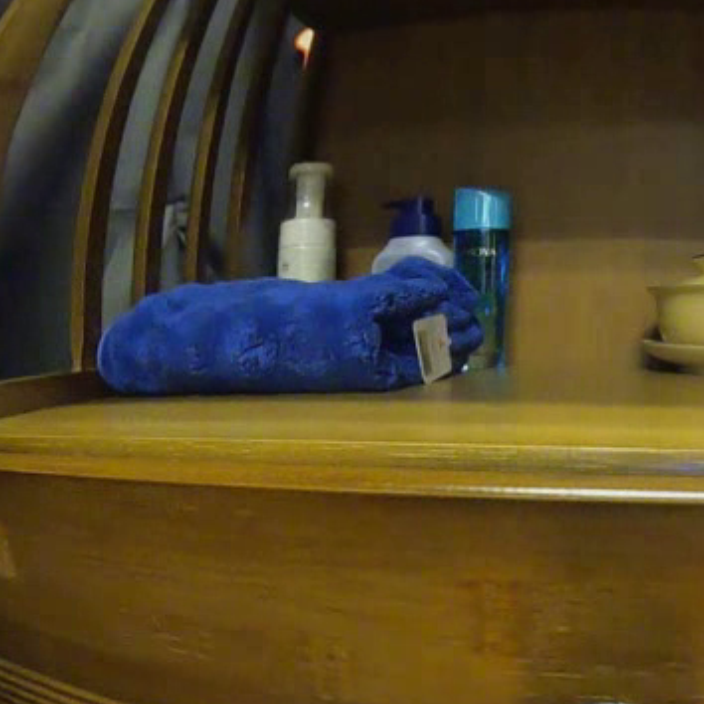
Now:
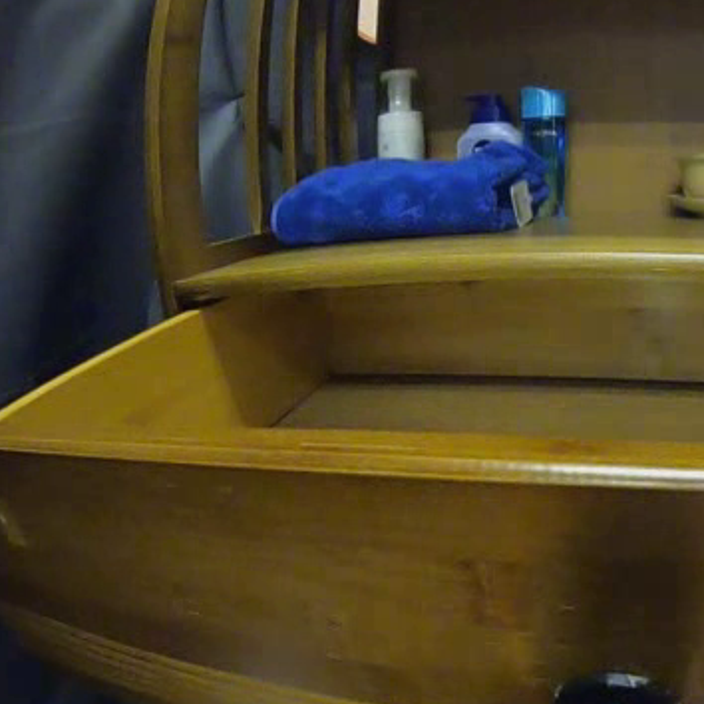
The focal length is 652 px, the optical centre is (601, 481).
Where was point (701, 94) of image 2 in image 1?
[683, 203]
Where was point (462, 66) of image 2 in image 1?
[396, 167]
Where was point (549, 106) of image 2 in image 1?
[489, 214]
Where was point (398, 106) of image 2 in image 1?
[307, 211]
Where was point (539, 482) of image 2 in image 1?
moved
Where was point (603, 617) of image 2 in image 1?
moved
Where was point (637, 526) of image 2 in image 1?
moved
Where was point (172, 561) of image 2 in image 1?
moved
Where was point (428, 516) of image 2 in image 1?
moved
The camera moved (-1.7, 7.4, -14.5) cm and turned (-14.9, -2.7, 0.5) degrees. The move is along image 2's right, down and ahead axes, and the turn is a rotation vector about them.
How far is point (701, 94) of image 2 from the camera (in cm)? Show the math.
In image 1: (683, 203)
Lens distortion: too large to triangulate
Depth: about 52.5 cm
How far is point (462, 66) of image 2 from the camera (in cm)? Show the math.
In image 1: (396, 167)
Lens distortion: too large to triangulate
Depth: about 52.3 cm
